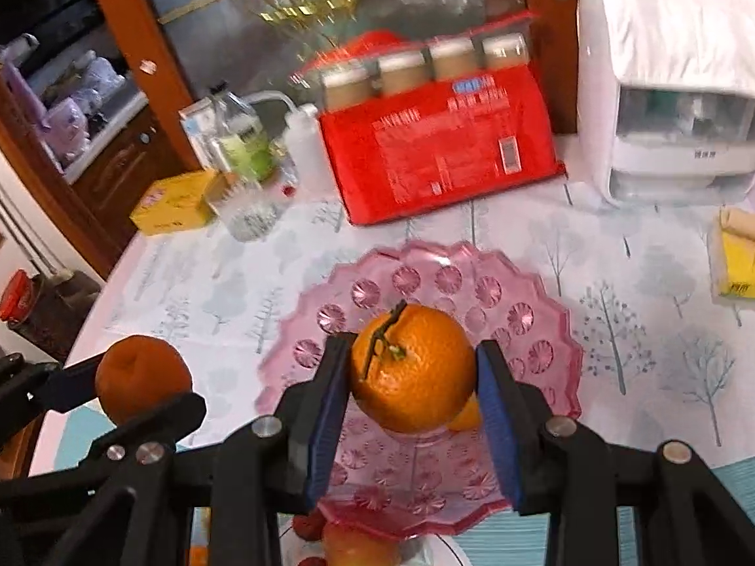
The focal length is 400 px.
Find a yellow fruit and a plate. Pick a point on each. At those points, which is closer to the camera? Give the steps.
Yellow fruit: at (419, 381), depth ~ 10.0 cm
Plate: at (397, 487), depth ~ 27.6 cm
Compare the depths: 10.0 < 27.6
Answer: yellow fruit
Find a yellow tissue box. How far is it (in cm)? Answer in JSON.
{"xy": [172, 204], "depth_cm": 59.9}
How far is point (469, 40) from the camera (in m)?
0.44
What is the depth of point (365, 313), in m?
0.40
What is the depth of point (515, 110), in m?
0.45
